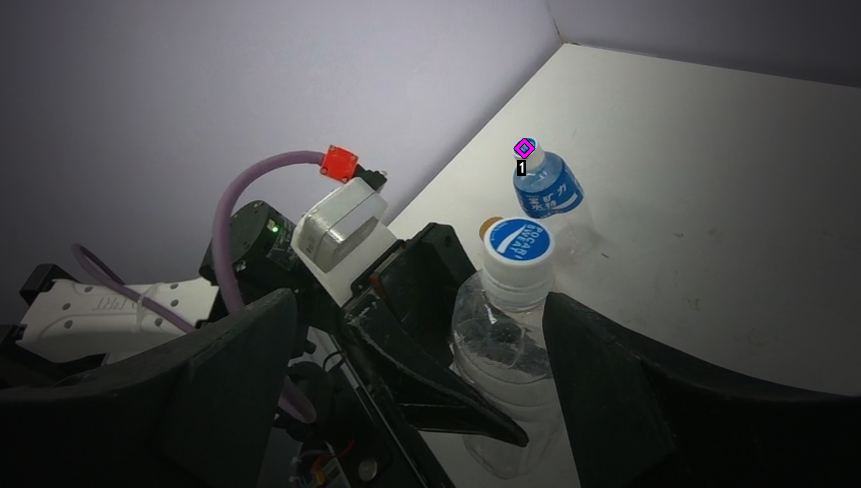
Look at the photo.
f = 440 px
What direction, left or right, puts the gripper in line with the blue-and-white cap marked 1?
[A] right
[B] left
A
